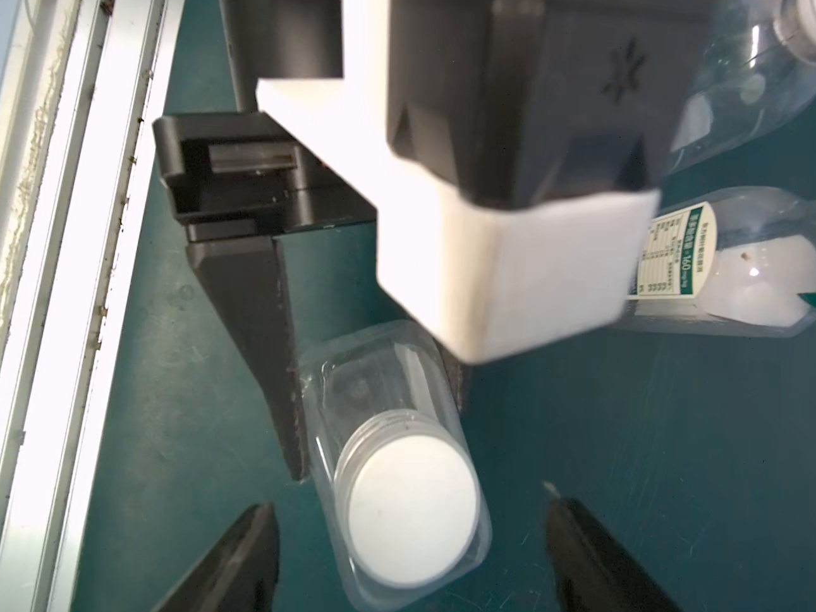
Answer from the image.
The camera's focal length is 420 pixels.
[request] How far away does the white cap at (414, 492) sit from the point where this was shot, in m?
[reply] approx. 0.113 metres
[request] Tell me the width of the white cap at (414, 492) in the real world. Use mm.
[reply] approx. 37 millimetres
